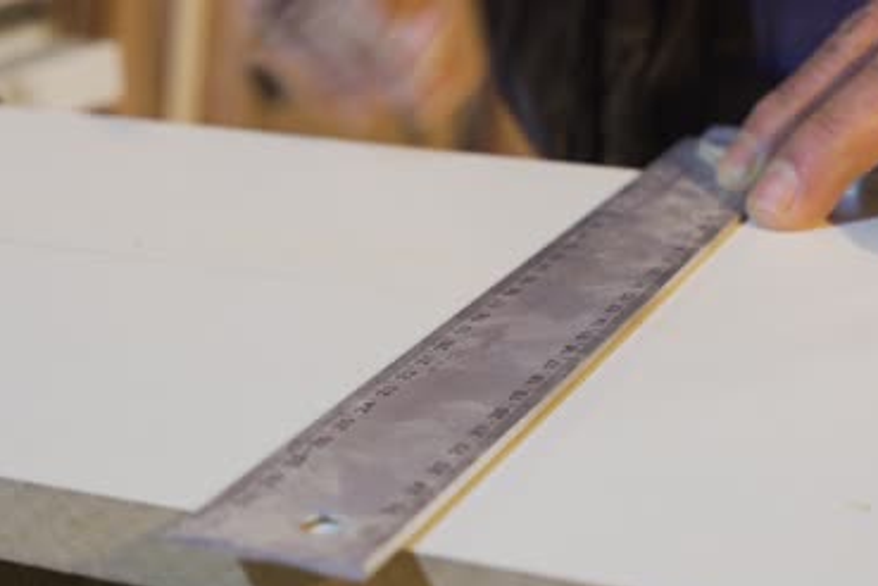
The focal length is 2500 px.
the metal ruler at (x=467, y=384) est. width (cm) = 4
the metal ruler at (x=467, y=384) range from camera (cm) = 75
